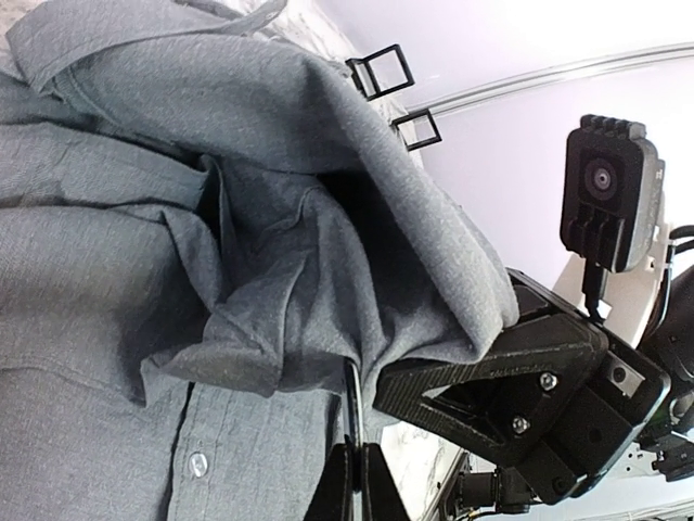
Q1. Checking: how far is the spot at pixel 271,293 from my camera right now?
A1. 11.4 cm

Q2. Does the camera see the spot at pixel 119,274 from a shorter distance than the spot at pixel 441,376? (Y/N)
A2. N

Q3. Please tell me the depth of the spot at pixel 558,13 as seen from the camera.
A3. 49.0 cm

